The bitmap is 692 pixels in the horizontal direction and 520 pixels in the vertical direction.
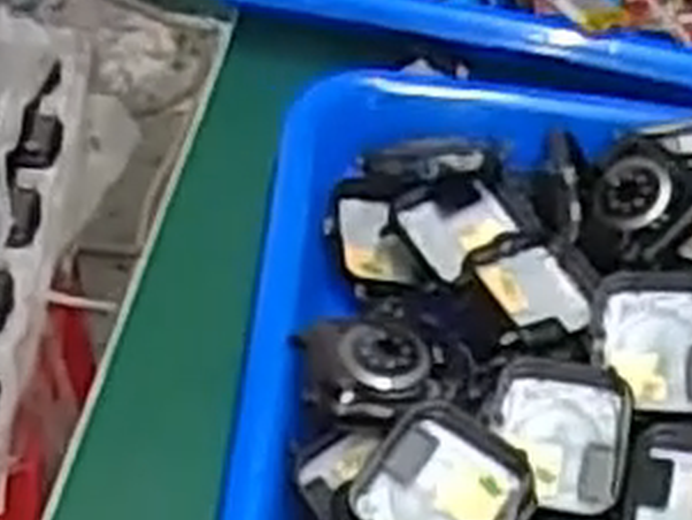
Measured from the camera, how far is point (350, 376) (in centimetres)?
41.6

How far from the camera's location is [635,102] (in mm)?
508

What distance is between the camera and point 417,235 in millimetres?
468

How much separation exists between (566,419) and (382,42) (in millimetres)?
171

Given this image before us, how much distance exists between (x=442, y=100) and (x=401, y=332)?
10.6 cm

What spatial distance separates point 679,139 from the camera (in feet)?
1.630

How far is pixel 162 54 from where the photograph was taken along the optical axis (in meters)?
1.569

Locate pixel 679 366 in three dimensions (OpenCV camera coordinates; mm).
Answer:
(94, 30, 440)

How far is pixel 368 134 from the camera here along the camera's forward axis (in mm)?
500

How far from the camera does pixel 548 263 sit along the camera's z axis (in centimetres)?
46.5

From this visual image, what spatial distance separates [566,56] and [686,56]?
0.039m

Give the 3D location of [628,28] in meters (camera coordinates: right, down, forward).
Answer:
(0.096, -0.079, 0.527)

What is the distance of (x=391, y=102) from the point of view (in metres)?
0.507

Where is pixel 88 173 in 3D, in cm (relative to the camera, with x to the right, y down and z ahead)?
(-16.0, -5.3, 93.9)

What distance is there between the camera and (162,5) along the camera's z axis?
158.2 cm
